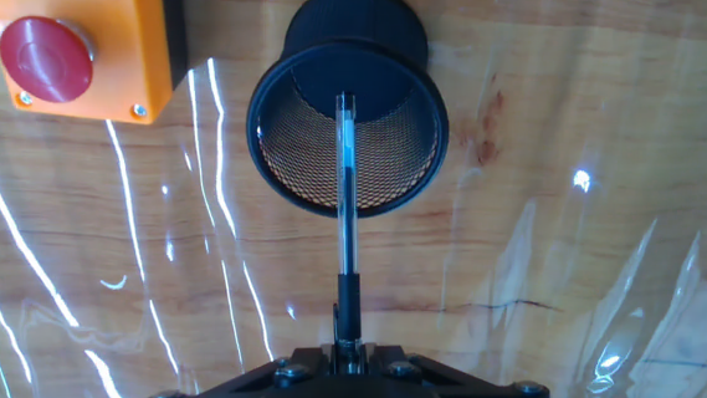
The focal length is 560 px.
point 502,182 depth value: 0.358 m.
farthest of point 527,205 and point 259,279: Point 259,279.
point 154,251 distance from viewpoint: 0.418 m.
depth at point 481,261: 0.399 m.
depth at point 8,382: 0.534 m.
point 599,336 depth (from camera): 0.435 m.
